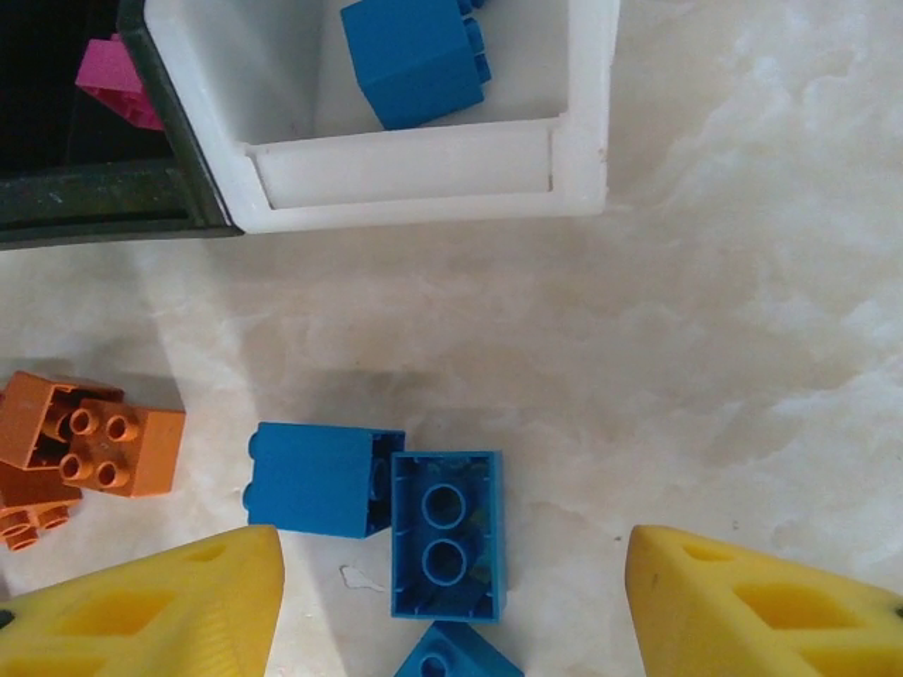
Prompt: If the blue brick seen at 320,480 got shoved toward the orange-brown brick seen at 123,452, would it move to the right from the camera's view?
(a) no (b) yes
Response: (a) no

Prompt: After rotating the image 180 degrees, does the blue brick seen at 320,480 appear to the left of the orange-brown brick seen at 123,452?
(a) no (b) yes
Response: (b) yes

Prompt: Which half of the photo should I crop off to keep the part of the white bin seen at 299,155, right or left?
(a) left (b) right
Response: (b) right

